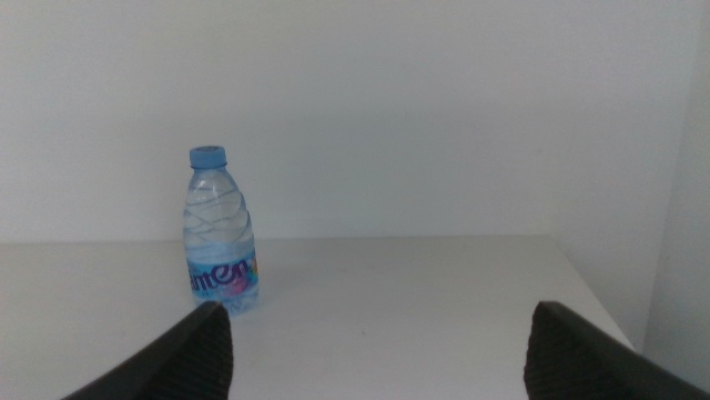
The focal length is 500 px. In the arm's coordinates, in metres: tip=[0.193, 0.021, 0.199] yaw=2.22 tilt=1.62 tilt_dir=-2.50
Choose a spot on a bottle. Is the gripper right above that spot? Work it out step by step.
Bottle: pixel (217, 237)
Spot straight below the gripper: below the image
Error right in the image ≈ -0.137 m
Error up in the image ≈ 0.329 m
Image right, in the arm's axes = (cos(yaw), sin(yaw)) = (cos(2.22), sin(2.22)) = (-0.605, 0.797)
Image up, in the arm's axes = (-sin(yaw), cos(yaw)) = (-0.797, -0.605)
Move = error right × image right + error up × image up = -0.137 × (-0.605, 0.797) + 0.329 × (-0.797, -0.605) = (-0.179, -0.308) m
New position = tip + move = (0.193, 0.021) + (-0.179, -0.308) = (0.014, -0.287) m
Distance to move = √((-0.179)² + (-0.308)²) = 0.356 m
Lined up (within 0.02 m)? 0.356 ≥ 0.02, so no
